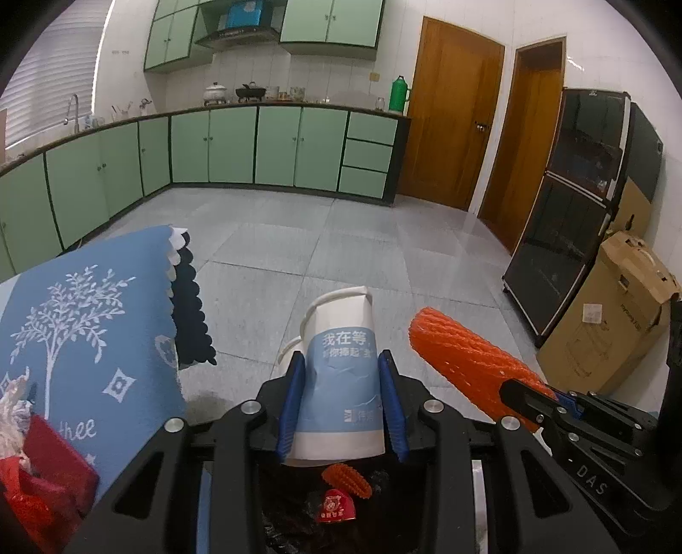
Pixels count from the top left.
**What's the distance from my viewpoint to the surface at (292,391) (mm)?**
88mm

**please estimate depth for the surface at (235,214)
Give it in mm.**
1581mm

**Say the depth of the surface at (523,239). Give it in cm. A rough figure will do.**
110cm

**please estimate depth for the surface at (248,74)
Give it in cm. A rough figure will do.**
178cm

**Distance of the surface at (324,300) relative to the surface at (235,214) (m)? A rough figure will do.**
1.69m

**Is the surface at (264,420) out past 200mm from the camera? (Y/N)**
N

